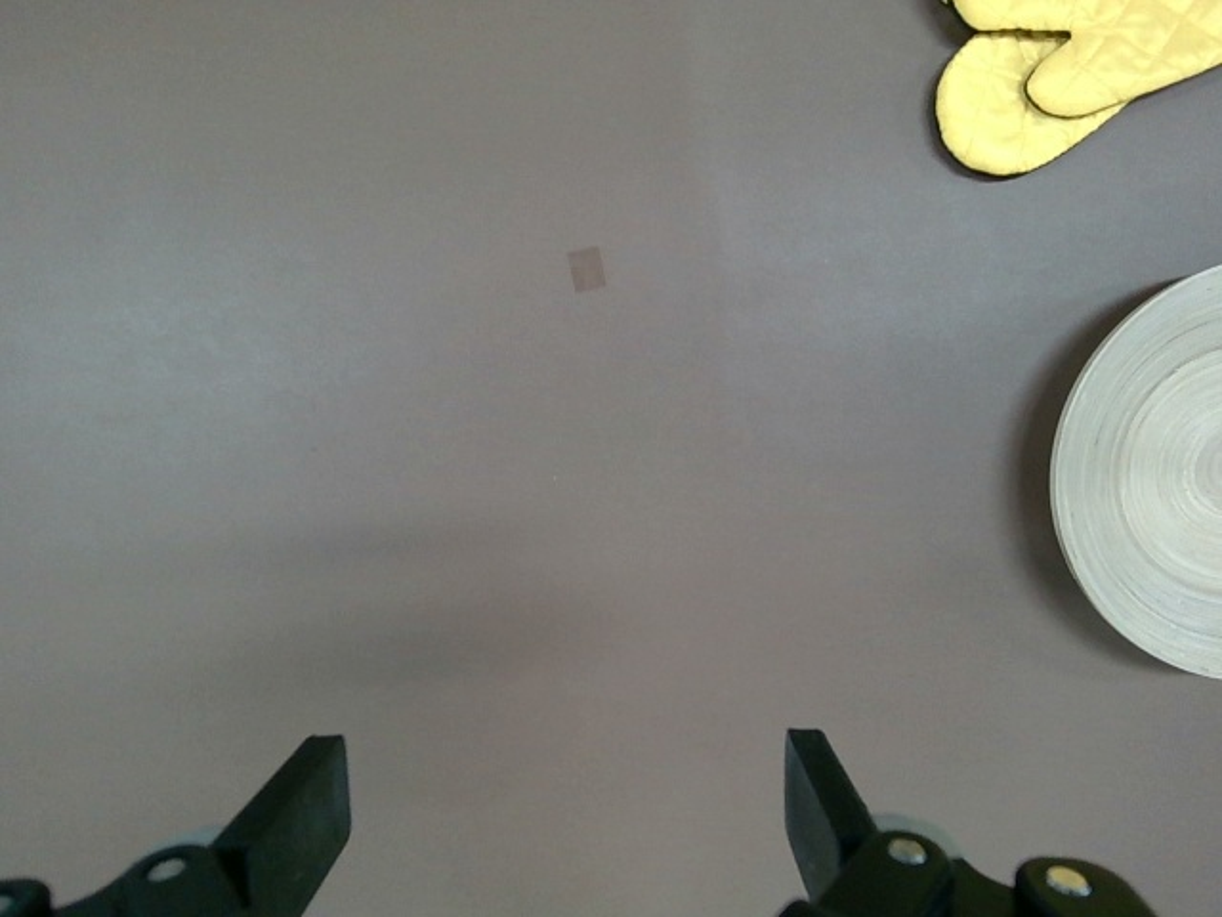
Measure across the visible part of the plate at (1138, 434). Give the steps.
Real size ≈ 23.5 cm
Edge pixels: (1136, 312), (1136, 642)
Size in the image = 642 - 312 = 330 px
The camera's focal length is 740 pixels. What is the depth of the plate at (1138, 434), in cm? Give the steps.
Distance from the camera = focal length · real size / size in the image = 740 · 23.5 / 330 = 52.7 cm
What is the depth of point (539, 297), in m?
0.550
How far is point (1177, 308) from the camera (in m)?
0.502
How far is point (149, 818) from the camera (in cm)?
61.2
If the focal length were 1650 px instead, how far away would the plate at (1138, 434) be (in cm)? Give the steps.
Distance from the camera = focal length · real size / size in the image = 1650 · 23.5 / 330 = 117.5 cm
